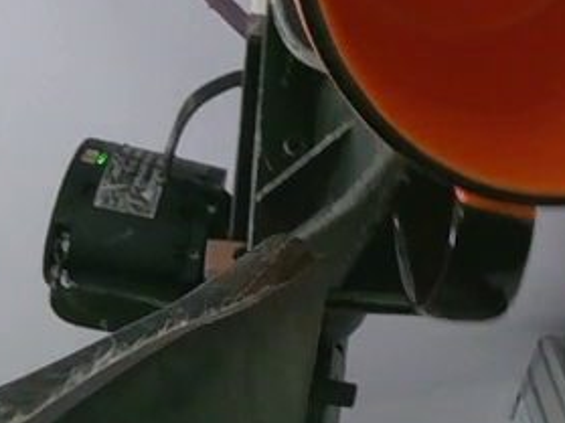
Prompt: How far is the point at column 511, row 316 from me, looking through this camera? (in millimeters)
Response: About 760 millimeters

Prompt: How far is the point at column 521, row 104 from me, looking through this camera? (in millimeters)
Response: About 156 millimeters

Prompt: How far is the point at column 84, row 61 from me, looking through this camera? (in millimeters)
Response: About 699 millimeters

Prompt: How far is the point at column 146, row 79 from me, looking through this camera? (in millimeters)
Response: About 700 millimeters

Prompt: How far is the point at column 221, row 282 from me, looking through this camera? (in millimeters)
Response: About 123 millimeters

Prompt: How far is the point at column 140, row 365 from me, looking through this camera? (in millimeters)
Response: About 93 millimeters

